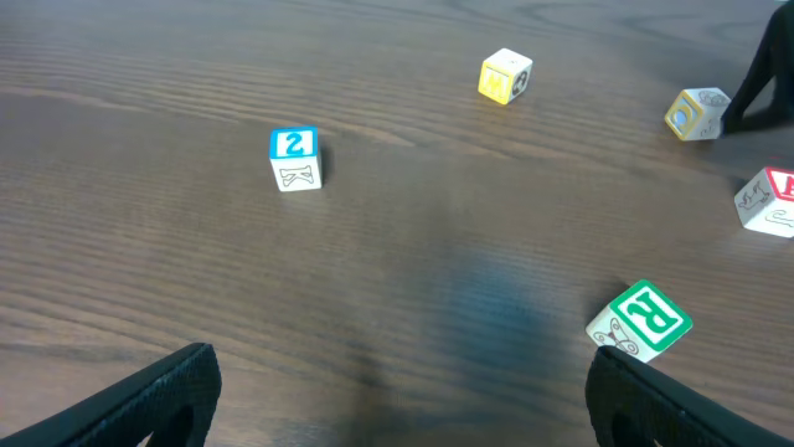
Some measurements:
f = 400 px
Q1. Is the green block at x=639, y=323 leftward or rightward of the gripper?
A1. right

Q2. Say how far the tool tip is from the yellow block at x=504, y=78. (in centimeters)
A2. 28.8

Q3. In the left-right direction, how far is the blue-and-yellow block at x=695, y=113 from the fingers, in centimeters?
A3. 22.4 to the right

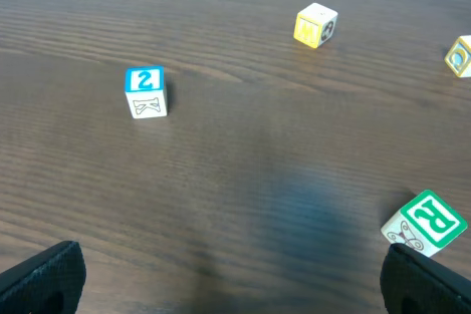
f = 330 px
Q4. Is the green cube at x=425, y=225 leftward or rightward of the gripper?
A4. right

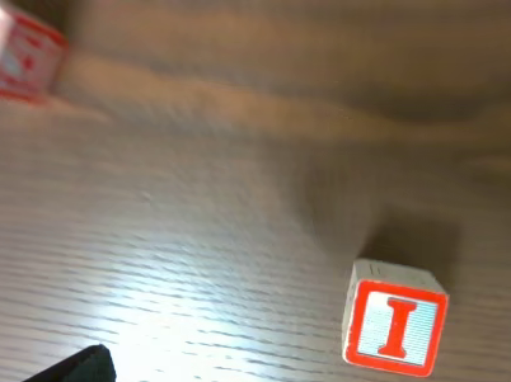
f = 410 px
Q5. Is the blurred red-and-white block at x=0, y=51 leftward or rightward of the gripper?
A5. left

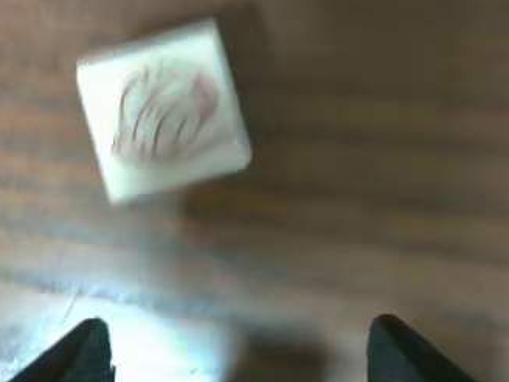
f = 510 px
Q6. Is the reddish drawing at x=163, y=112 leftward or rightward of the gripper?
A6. left

